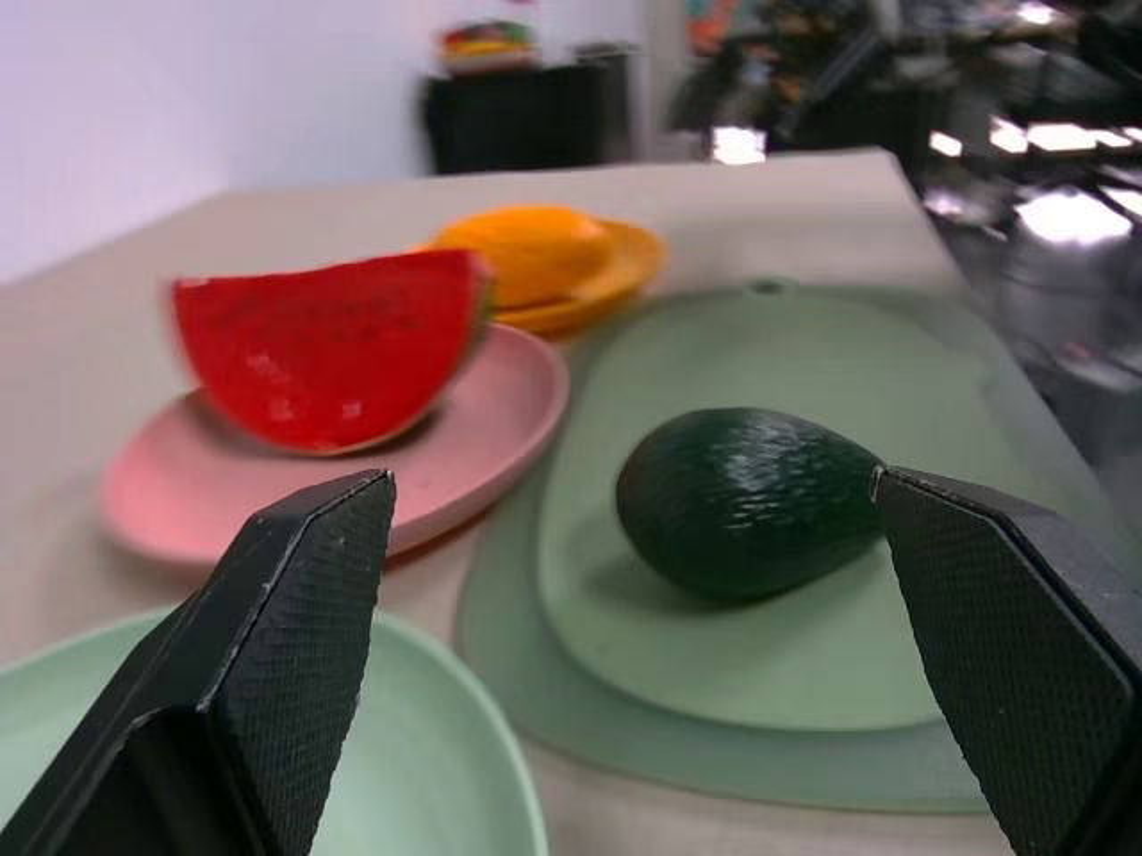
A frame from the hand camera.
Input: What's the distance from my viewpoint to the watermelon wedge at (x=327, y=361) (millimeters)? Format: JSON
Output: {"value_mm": 302}
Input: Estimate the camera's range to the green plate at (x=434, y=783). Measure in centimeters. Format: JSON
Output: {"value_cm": 16.5}
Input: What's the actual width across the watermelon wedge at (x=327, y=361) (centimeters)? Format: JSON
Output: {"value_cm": 7.9}
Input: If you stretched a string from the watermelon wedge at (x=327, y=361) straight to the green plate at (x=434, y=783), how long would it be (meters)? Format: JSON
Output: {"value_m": 0.192}
